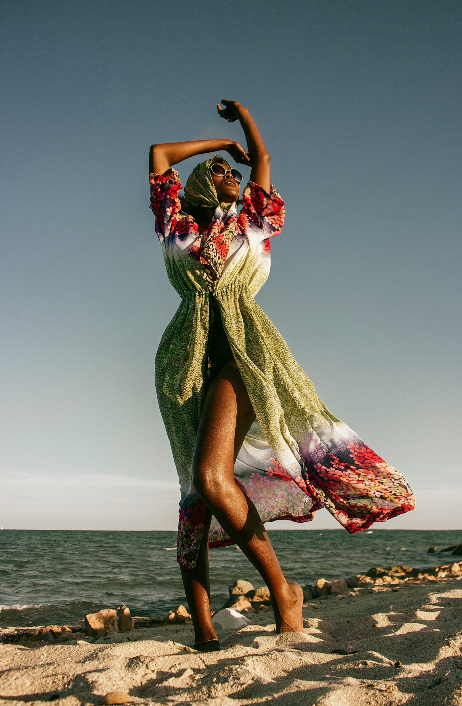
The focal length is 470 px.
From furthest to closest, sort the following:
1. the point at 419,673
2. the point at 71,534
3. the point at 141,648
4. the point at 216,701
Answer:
the point at 71,534 → the point at 141,648 → the point at 419,673 → the point at 216,701

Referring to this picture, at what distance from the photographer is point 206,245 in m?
2.43

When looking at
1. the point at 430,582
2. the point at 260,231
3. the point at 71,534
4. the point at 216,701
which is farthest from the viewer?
the point at 71,534

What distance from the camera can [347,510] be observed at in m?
2.08

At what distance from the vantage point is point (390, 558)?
51.0ft

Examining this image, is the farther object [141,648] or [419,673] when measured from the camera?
[141,648]

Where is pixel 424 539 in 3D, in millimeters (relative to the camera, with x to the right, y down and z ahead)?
(17013, 16372, 41125)

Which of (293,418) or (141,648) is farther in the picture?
(293,418)

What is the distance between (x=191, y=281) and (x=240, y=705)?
1.82 meters

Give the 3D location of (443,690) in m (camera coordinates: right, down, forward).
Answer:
(0.55, 0.88, 1.21)

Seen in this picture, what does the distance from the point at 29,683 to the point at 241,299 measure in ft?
5.98

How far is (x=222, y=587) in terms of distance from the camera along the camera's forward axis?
8.34 meters

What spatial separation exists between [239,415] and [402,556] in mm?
16921

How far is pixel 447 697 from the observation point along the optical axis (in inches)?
45.8

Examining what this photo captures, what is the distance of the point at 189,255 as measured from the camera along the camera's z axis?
2465mm

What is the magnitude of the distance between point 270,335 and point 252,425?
608 millimetres

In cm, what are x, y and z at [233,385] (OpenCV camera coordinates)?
(1, 16, 225)

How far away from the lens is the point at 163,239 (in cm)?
260

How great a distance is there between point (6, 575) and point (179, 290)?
10361 millimetres

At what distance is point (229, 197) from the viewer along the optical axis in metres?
2.73

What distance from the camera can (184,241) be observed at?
2488 millimetres

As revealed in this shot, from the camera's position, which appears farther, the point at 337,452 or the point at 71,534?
the point at 71,534

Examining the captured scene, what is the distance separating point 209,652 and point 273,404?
1.02 meters
